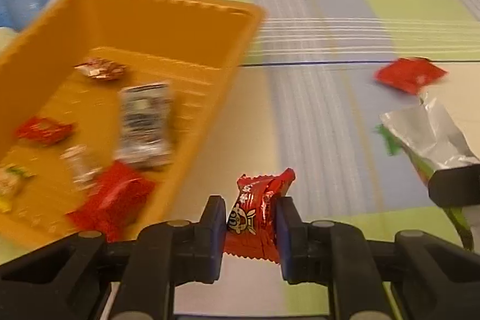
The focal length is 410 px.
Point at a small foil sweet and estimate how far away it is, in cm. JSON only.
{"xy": [145, 143], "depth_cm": 30.7}
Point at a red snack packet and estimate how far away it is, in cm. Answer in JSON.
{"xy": [251, 237], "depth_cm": 14.7}
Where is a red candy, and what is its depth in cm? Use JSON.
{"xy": [409, 75], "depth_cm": 37.1}
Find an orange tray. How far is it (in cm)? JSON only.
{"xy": [187, 42], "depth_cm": 39.7}
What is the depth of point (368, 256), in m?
0.083
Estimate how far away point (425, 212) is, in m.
0.289
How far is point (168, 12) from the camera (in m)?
0.387
